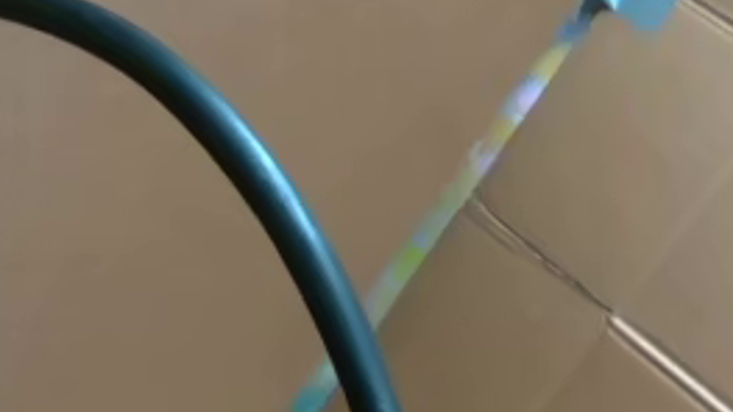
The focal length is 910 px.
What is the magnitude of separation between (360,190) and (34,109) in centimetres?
37.6

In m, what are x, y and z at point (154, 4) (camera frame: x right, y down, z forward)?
(-0.120, -0.115, 0.538)

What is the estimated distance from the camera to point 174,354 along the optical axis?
0.80 meters

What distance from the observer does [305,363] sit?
1021mm

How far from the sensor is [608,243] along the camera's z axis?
37.60 inches

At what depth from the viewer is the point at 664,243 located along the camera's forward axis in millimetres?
927

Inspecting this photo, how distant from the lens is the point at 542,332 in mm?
983

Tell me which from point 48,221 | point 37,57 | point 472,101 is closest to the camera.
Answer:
point 37,57

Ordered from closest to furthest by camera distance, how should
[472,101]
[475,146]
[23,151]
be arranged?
[23,151] → [472,101] → [475,146]

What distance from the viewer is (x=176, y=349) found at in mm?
799

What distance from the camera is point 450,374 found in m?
1.04

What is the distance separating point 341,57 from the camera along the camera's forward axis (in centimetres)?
70.1

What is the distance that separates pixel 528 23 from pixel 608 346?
348 mm

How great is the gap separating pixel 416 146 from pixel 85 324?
351mm

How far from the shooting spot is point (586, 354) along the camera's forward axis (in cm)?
95.7

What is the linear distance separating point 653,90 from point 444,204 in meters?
0.26

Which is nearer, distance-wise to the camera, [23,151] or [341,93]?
[23,151]

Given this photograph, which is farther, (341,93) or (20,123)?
(341,93)

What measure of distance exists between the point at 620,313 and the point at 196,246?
1.537ft

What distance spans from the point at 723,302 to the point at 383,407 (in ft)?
2.93

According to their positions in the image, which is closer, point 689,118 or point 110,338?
point 110,338

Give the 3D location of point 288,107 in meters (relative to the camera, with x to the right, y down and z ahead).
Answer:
(-0.057, -0.073, 0.689)

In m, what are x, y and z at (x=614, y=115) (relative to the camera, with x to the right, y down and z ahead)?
(0.267, -0.097, 0.964)
